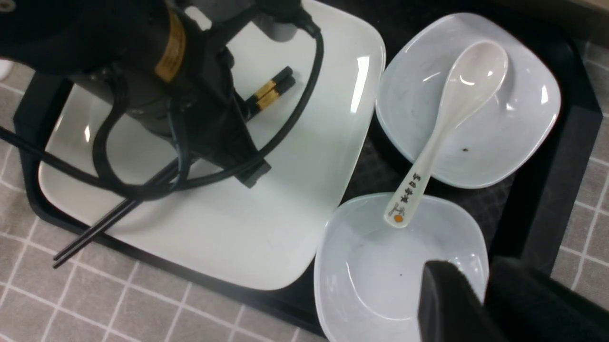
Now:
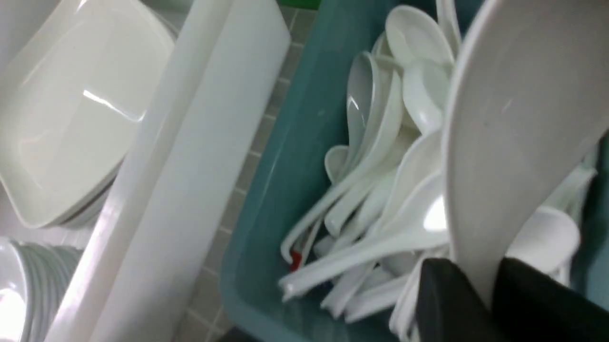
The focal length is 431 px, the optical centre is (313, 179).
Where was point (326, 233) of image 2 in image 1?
out of view
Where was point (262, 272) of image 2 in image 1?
out of view
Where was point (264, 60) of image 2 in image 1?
out of view
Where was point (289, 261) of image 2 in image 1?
out of view
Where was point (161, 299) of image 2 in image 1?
out of view
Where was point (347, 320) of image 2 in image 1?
out of view
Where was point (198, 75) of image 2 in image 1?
out of view
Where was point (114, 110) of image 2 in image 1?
out of view
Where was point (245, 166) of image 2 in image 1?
out of view
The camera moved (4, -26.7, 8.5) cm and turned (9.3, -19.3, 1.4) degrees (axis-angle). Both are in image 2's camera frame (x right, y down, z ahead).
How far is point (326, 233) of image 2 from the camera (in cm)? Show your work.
Same point in image 1: out of view, so can't triangulate
Depth by eye: about 32.2 cm
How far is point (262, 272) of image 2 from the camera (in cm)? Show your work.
Same point in image 1: out of view, so can't triangulate
Depth by eye: about 30.4 cm
